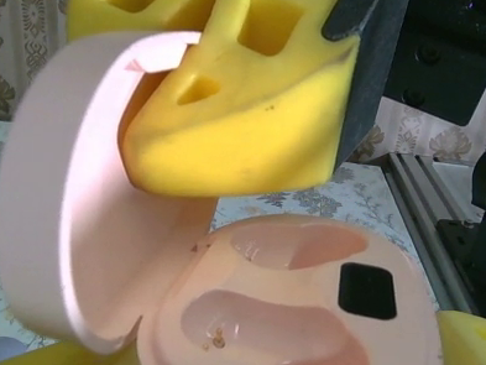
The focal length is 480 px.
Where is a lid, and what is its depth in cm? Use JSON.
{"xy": [87, 260], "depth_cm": 6.1}
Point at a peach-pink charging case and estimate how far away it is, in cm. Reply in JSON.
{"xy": [285, 335], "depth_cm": 6.8}
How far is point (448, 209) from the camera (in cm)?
60.0
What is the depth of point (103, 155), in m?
0.063
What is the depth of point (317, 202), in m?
0.577
